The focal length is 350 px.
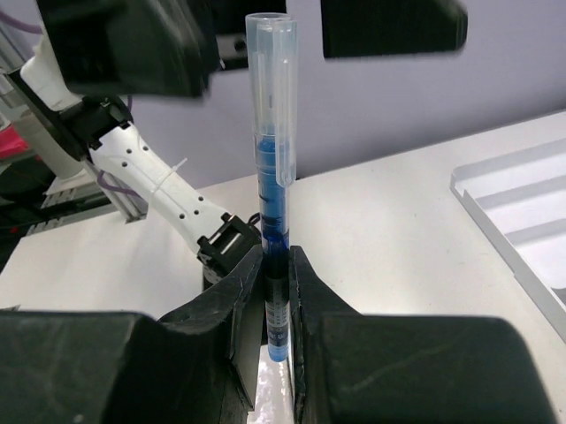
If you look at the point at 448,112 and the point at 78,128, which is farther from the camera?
the point at 448,112

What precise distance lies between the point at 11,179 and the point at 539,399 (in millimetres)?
1839

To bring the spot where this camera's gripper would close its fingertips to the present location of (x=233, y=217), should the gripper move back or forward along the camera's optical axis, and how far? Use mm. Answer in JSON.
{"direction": "forward", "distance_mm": 325}

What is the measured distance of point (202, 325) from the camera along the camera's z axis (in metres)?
0.065

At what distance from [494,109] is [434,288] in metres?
0.470

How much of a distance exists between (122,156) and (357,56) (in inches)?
15.19

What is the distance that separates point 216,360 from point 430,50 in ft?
0.387

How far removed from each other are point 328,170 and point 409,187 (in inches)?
7.71

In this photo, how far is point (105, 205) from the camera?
0.835m

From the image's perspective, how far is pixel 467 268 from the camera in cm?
51.1

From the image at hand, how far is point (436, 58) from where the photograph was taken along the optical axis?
2.128 ft

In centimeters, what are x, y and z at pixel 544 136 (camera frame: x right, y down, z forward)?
(49.5, -14.3, 67.0)

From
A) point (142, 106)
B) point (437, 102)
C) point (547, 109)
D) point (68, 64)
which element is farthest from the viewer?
point (547, 109)

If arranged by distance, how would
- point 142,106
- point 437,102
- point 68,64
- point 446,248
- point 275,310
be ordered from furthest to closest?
point 437,102 > point 142,106 > point 446,248 > point 275,310 > point 68,64

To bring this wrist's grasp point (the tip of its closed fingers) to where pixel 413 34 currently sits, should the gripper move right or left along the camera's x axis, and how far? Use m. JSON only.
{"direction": "right", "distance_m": 0.050}

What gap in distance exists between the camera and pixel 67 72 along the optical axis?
11.7cm

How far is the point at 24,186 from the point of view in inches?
53.44

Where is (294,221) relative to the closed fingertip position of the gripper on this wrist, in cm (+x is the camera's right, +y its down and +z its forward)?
(1.4, 0.3, 51.1)

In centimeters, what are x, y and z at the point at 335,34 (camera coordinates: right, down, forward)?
(2.0, -8.0, 15.6)

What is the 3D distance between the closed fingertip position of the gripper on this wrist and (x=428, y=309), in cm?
40.5

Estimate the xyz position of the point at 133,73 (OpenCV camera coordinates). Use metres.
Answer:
(-0.045, -0.039, 0.098)

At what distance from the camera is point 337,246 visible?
1.959ft

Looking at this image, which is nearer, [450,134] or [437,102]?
[437,102]

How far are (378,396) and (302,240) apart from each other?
1.954 ft

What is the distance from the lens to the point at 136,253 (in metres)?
0.693

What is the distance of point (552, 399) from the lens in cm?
37.9
